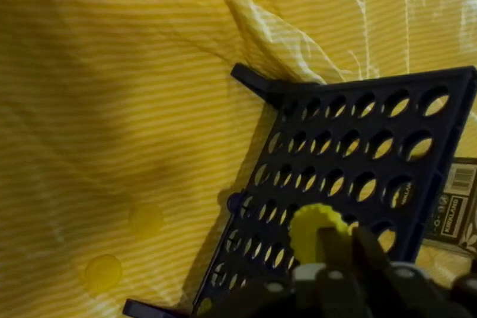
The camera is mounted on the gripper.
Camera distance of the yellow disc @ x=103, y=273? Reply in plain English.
39.8 centimeters, roughly.
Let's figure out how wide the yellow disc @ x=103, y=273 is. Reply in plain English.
I'd put it at 3.2 centimeters.
